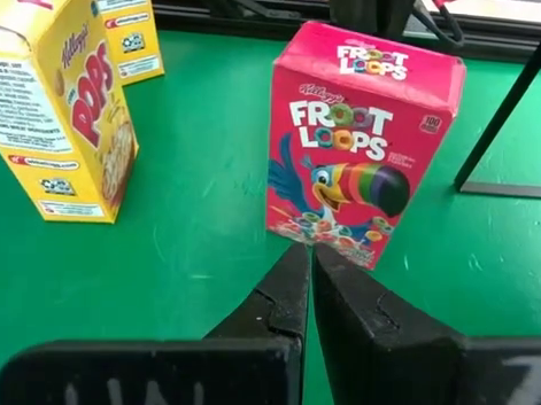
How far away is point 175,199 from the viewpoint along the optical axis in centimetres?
25.4

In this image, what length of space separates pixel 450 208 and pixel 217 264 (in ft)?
0.548

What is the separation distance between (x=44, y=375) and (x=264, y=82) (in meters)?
0.335

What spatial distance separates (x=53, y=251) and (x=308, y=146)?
0.536 ft

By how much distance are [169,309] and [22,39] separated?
0.462 feet

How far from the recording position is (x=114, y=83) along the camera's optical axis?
22.6 centimetres

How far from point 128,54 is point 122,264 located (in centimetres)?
18.5

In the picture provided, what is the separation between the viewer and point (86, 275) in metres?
0.215

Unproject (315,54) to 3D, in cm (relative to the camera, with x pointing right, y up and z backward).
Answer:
(1.8, 5.8, -14.7)

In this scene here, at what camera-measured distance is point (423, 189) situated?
0.272 m

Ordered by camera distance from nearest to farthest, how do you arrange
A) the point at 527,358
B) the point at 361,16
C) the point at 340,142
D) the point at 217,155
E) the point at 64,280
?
the point at 527,358 → the point at 340,142 → the point at 361,16 → the point at 64,280 → the point at 217,155

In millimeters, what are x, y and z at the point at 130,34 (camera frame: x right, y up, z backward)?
(-111, 134, -300)

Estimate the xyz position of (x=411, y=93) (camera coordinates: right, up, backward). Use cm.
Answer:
(5.2, 4.0, -13.4)

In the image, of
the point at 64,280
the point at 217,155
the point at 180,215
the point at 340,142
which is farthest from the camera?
the point at 217,155

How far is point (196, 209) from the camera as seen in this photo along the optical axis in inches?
9.80

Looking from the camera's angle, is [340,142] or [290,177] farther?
[290,177]

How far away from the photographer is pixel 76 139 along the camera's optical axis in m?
0.184

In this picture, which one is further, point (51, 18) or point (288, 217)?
point (288, 217)

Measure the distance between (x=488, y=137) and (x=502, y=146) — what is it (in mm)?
96

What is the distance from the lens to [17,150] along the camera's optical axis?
0.187 meters

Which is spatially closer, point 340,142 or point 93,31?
point 340,142

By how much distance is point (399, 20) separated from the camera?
0.623 ft

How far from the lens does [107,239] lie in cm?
23.1
